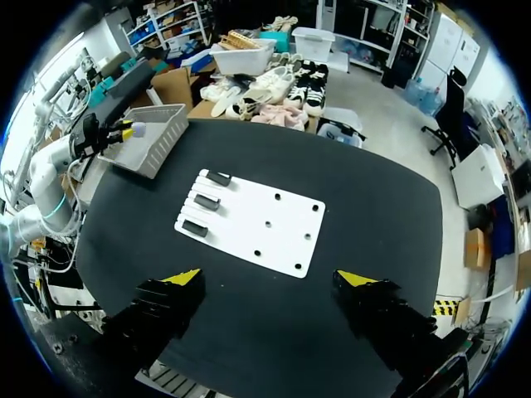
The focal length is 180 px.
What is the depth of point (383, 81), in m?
1.680
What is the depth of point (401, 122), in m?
1.433
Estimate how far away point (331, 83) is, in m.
1.679
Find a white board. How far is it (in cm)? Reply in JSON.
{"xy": [266, 225], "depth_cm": 34.2}
